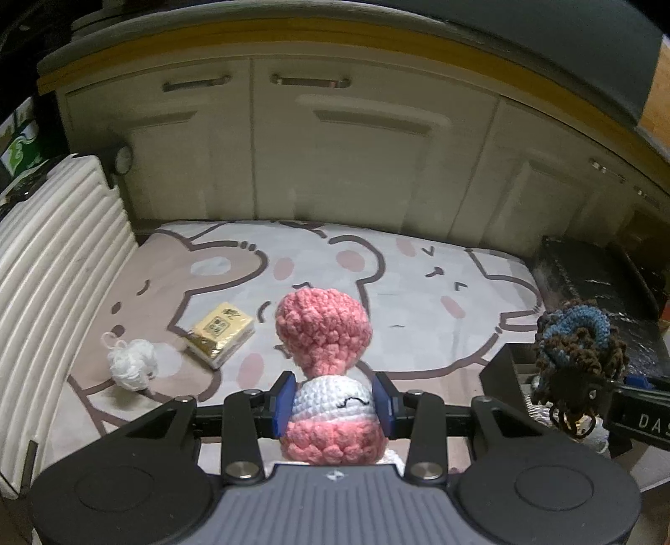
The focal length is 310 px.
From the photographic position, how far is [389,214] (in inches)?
20.37

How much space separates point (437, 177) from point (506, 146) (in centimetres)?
13.1

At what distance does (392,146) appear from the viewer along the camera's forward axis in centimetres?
41.9

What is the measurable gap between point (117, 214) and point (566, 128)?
74.5cm

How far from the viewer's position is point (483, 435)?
0.245 feet

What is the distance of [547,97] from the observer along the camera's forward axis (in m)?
0.294

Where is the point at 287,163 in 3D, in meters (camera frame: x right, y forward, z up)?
(-0.072, 0.448, 0.222)

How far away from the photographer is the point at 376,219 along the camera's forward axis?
1.732 feet

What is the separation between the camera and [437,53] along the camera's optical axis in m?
0.277

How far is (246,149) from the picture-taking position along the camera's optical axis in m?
0.427

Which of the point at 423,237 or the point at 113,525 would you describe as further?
the point at 423,237

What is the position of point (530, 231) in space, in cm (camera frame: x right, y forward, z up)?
(38.3, 51.4, 14.7)

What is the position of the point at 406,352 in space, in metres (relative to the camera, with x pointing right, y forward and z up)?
(0.091, 0.386, -0.058)

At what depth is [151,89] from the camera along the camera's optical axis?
324 mm

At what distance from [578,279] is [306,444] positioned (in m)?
0.542

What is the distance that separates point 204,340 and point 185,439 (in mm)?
284

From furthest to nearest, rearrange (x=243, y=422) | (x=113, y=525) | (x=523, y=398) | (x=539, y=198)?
1. (x=539, y=198)
2. (x=523, y=398)
3. (x=243, y=422)
4. (x=113, y=525)

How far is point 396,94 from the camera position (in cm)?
35.3

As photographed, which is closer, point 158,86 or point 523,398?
point 523,398

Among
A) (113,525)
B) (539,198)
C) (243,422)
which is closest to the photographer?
(113,525)

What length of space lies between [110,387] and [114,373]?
0.064 meters

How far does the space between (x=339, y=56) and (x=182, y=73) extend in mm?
223

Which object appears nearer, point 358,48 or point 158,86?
point 358,48
